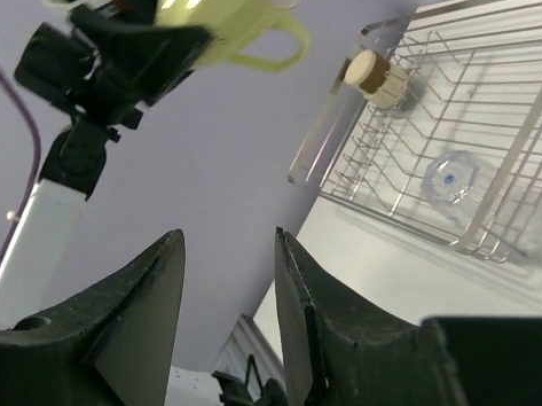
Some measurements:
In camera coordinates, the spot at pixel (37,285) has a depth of 0.475 m.
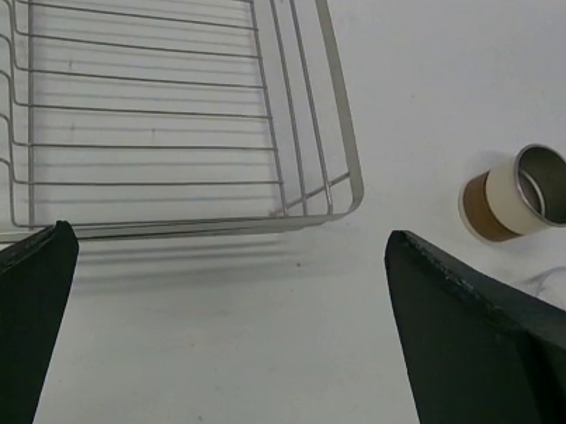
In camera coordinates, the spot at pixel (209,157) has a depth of 0.462 m.
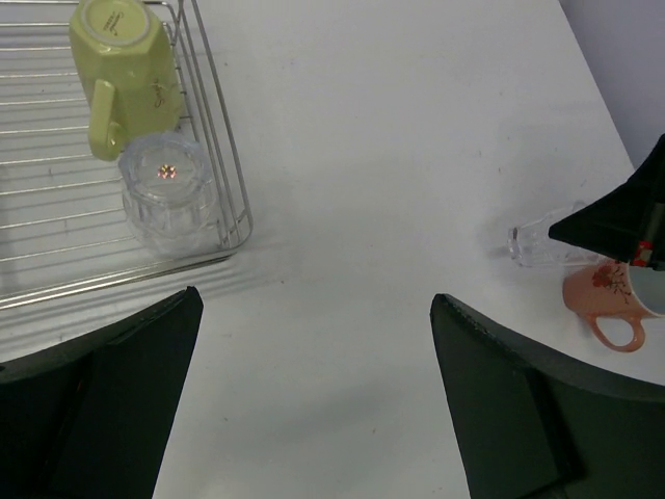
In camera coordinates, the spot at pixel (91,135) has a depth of 0.335 m.
